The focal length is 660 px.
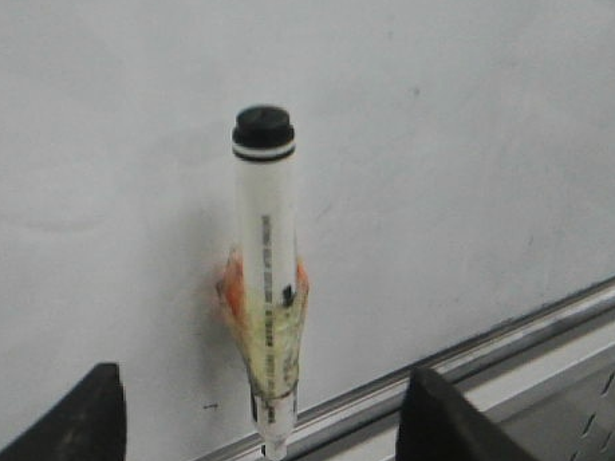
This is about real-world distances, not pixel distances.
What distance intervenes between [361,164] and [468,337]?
0.424 feet

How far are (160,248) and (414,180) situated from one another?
89 millimetres

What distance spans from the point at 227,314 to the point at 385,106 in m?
0.076

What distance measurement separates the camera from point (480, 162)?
0.764 ft

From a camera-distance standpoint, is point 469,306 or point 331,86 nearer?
point 331,86

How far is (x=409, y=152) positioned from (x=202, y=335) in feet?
0.283

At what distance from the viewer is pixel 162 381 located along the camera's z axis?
204 mm

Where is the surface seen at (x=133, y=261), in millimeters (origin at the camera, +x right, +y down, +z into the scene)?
(-47, 8, 174)

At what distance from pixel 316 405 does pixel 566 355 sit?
6.65 inches

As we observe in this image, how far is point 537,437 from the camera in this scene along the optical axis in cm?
42.5

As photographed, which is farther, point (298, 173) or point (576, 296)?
point (576, 296)

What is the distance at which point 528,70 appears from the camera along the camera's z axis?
0.221 metres

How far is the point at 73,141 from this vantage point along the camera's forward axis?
14.8 centimetres

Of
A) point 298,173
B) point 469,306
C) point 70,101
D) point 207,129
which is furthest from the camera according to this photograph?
point 469,306

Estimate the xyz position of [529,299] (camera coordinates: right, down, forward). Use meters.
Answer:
(0.101, 0.031, 0.309)

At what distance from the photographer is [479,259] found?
26.6cm

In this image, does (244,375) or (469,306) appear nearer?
(244,375)

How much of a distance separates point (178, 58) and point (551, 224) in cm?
18.9

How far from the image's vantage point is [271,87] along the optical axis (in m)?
0.169

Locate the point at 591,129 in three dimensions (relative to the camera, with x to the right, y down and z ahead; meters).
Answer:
(0.108, -0.039, 0.260)

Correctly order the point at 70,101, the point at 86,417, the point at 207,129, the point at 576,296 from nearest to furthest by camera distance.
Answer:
1. the point at 86,417
2. the point at 70,101
3. the point at 207,129
4. the point at 576,296

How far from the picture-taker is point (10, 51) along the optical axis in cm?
13.2

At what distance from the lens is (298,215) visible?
0.198 m
